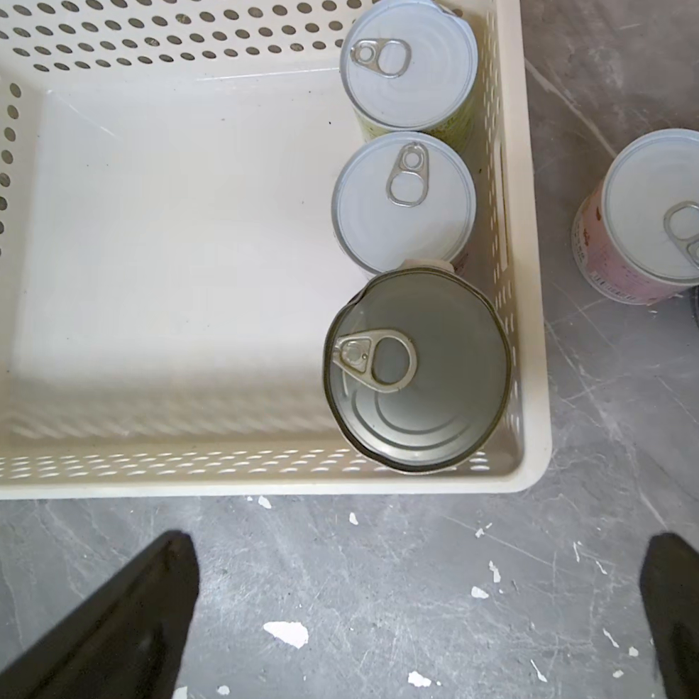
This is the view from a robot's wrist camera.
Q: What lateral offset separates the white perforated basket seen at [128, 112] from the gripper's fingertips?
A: 7.7 inches to the left
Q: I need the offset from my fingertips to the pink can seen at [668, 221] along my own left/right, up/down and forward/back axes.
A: 5.0 inches to the right / 0.3 inches up / 6.4 inches forward
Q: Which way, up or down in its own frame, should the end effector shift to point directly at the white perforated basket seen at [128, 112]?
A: up
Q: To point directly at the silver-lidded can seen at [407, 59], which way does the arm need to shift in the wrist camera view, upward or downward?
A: up
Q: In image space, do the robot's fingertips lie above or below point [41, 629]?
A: above
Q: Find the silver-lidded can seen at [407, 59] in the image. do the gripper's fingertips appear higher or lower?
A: lower
